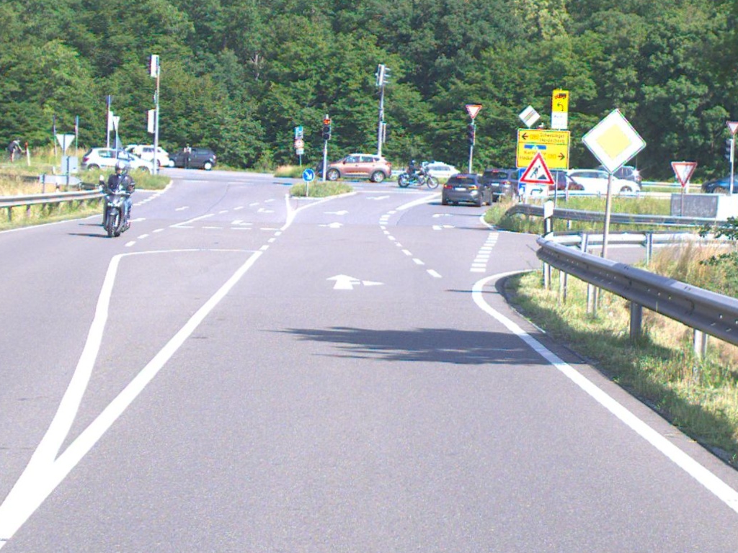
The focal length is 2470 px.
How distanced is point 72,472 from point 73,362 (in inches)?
280

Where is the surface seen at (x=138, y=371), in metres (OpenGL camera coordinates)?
(-1.77, -0.72, -18.99)

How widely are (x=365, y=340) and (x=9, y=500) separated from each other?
37.1 feet

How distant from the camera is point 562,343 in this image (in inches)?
903

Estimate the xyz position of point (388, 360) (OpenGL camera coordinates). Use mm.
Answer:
(163, -688, -20429)

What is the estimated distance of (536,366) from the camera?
19909 mm

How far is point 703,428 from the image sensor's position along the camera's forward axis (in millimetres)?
15277

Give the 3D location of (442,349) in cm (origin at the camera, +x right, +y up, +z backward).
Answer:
(66, -64, -2191)

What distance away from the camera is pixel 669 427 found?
15439 millimetres

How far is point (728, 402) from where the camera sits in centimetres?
1704

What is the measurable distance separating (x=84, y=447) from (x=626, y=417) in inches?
153

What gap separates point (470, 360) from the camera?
20.6 m

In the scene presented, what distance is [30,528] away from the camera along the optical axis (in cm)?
1072

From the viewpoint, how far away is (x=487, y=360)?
20.6m

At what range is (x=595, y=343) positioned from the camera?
23110 mm
